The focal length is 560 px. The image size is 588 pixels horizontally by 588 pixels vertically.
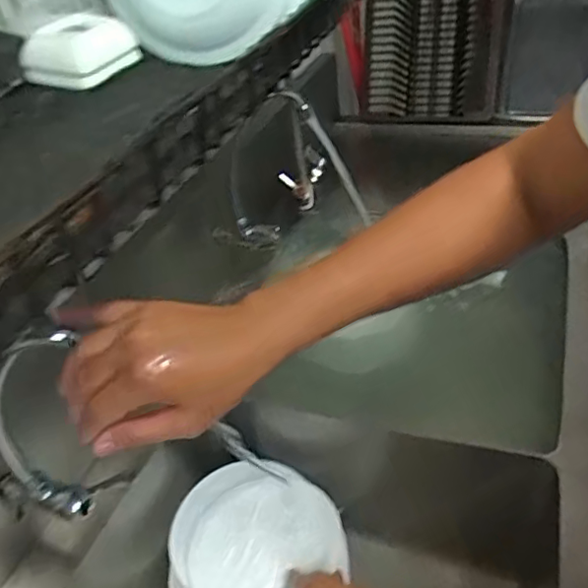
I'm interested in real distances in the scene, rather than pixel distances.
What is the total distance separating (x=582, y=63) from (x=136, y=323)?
4.113ft

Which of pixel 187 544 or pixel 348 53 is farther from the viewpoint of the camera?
pixel 348 53

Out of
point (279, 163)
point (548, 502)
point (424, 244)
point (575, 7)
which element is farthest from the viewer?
point (575, 7)

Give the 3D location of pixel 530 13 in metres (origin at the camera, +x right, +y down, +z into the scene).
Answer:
(0.511, -0.606, 1.207)

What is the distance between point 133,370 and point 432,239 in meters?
0.23

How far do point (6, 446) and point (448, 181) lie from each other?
0.45 meters

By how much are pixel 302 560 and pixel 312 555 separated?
0.044 ft

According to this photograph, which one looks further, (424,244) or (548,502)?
(548,502)

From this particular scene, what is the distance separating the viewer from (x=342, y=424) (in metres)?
0.77

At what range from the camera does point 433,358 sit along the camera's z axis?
32.47 inches

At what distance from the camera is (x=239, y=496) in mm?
748

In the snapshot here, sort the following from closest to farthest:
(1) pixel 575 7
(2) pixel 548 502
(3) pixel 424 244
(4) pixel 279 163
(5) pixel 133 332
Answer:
(5) pixel 133 332
(3) pixel 424 244
(2) pixel 548 502
(4) pixel 279 163
(1) pixel 575 7

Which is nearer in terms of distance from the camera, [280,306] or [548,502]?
[280,306]

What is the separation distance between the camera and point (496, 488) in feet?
2.25

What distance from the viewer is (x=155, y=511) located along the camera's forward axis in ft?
2.42

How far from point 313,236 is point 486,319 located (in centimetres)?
37.7

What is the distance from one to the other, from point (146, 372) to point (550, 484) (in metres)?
0.51

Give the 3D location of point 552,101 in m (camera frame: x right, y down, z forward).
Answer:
(0.589, -0.438, 1.267)

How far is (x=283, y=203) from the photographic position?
1.08m

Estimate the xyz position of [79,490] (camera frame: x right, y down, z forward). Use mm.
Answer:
(-211, 195, 560)

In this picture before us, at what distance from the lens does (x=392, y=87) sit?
52.63 inches

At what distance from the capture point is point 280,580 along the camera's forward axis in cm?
64.6

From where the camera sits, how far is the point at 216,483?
2.502ft
